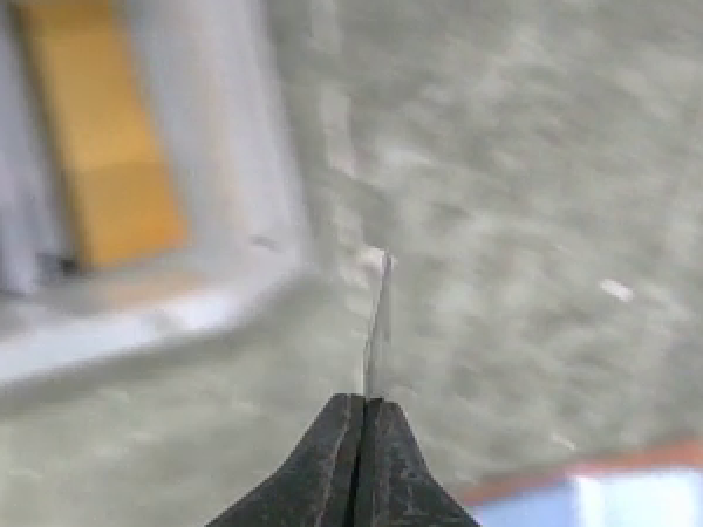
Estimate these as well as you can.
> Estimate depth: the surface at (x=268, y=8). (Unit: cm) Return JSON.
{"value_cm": 32}
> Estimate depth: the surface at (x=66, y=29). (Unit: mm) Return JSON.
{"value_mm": 294}
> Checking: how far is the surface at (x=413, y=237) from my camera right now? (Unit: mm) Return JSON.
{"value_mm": 351}
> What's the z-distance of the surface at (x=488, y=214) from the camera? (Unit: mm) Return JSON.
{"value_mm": 362}
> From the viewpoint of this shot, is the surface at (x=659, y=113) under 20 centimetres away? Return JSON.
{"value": false}
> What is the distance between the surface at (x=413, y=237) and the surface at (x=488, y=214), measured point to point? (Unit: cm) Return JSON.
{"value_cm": 3}
